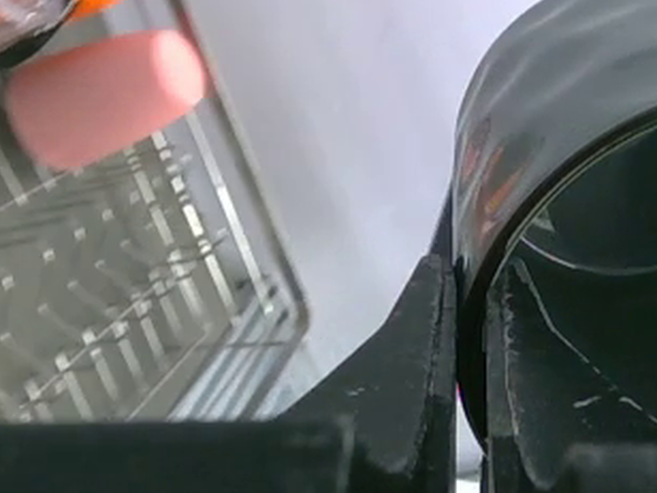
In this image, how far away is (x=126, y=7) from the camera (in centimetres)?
74.1

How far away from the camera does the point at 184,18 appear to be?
0.64 meters

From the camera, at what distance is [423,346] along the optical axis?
0.10 m

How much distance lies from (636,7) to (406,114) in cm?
63.6

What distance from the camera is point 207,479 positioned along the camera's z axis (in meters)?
0.04

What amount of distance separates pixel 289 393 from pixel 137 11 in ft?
1.28

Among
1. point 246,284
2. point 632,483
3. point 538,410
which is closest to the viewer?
point 632,483

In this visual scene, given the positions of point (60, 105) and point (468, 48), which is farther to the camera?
point (468, 48)

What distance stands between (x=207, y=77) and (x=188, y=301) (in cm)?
20.2

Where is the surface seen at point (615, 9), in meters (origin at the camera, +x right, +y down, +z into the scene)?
(0.052, -0.043, 0.143)

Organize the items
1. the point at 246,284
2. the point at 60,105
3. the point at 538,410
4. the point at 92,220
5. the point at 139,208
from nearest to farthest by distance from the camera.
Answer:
the point at 538,410, the point at 60,105, the point at 92,220, the point at 139,208, the point at 246,284

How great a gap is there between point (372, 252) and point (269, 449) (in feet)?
2.67

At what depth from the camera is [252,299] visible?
0.85 metres

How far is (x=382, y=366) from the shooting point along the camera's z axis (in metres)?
0.10

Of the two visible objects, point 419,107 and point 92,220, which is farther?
point 419,107

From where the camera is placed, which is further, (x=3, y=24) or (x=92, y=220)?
(x=92, y=220)

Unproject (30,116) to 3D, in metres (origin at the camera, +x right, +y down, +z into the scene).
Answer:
(-0.189, -0.085, 0.566)

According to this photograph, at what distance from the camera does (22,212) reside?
0.60 m

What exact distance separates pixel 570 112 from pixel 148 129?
18.81 inches

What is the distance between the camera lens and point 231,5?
0.77 m

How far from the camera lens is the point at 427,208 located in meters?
0.81

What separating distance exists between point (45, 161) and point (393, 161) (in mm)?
326

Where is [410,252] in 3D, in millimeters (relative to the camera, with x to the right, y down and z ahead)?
(83, 6, 837)
